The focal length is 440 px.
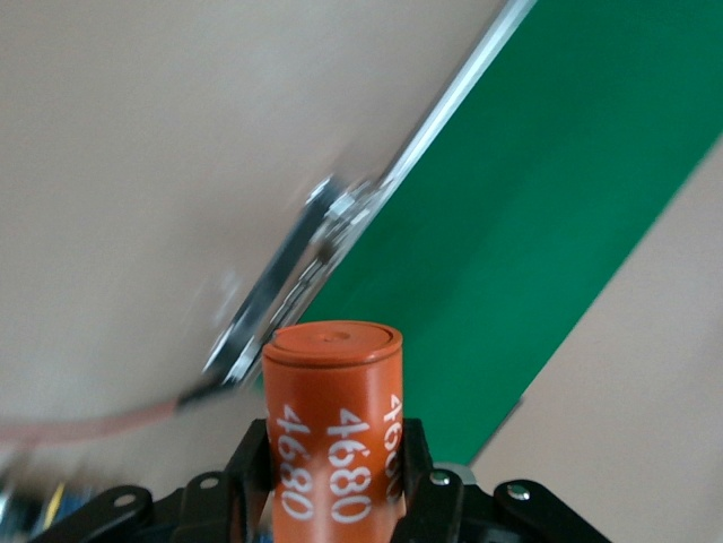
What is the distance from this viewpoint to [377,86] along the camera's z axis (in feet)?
0.913

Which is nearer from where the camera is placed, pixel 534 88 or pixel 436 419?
pixel 534 88

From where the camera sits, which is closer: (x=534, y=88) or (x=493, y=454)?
(x=534, y=88)

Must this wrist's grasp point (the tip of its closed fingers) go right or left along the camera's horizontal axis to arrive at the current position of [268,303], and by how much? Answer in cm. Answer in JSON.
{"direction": "left", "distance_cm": 4.3}

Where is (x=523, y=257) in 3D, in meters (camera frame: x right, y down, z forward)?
(0.091, -0.011, 0.250)

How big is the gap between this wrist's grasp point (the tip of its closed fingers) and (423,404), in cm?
11.1

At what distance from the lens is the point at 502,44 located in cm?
21.8

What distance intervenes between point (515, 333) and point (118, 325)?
9.85 inches

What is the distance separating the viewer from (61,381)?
0.281 meters

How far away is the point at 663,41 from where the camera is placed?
0.776 ft

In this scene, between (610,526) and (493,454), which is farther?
(610,526)

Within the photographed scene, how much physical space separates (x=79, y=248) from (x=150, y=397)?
10.8 cm

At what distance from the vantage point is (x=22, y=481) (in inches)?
11.48

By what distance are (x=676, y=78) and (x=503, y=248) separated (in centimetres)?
13.5

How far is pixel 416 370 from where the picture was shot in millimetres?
257

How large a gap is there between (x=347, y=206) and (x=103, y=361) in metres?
0.189

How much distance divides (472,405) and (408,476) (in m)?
0.157

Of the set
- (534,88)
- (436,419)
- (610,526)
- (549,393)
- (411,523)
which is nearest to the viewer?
(411,523)

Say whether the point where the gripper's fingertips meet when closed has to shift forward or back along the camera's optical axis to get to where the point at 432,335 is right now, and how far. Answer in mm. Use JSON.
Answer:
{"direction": "forward", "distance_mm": 88}

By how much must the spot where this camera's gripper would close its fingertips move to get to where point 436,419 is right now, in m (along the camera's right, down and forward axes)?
(0.054, 0.025, 0.105)

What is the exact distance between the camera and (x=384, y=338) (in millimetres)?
139

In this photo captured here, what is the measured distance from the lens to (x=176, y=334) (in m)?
0.290

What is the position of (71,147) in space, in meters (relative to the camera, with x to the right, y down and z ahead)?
(-0.169, -0.074, 0.249)

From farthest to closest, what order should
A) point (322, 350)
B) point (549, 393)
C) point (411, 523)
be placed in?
point (549, 393), point (322, 350), point (411, 523)

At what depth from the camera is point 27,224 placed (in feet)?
0.834

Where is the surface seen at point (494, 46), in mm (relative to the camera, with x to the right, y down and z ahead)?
(65, -115, 217)

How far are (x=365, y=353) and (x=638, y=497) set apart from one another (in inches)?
17.89
